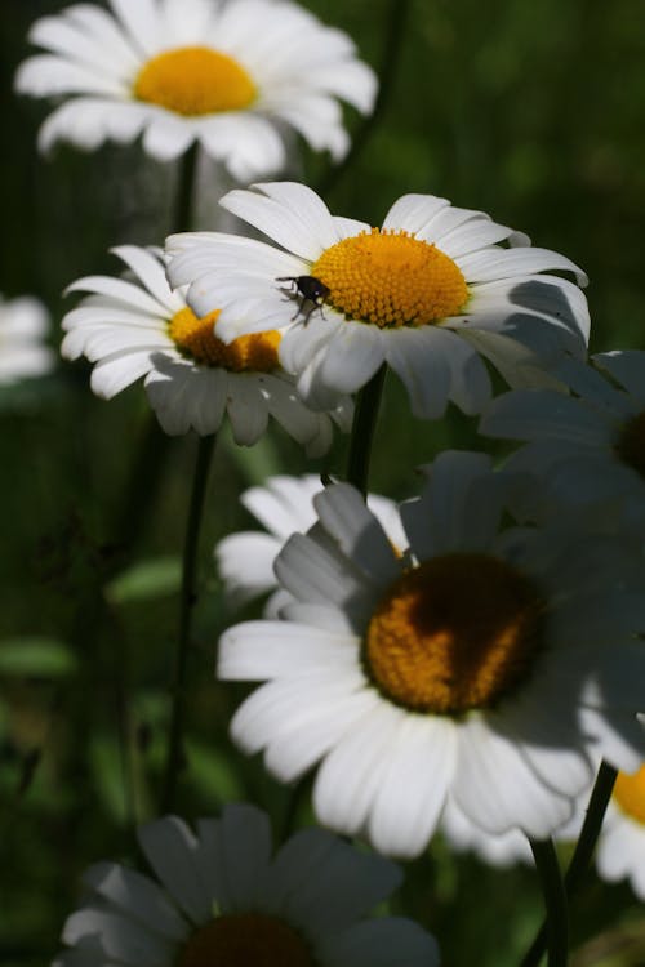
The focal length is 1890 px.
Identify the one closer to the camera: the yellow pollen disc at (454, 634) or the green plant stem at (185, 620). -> The yellow pollen disc.
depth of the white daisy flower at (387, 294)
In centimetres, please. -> 20.6 cm.
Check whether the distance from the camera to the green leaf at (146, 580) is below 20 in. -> Yep.
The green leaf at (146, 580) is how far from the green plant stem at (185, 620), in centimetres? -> 6.5 cm.
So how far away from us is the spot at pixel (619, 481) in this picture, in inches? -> 7.6 in.
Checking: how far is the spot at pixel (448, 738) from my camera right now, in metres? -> 0.188 m.
